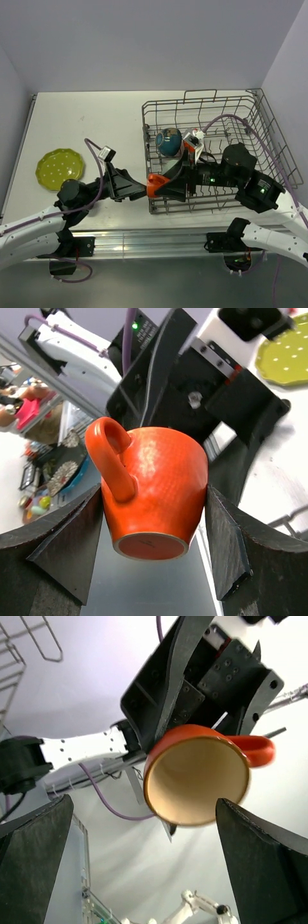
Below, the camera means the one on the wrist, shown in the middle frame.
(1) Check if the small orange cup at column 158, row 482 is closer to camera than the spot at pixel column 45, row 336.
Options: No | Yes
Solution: Yes
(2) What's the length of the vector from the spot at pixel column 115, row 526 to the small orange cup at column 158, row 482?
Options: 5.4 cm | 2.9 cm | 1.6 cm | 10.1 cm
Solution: 2.9 cm
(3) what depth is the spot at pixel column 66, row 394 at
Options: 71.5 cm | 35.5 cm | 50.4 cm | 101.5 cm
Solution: 71.5 cm
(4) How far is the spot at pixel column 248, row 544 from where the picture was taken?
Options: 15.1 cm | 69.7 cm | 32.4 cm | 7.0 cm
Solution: 7.0 cm
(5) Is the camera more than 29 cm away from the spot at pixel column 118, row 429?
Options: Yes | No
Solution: No
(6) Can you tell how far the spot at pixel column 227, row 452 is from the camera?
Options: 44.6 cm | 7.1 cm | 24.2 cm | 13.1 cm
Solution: 24.2 cm
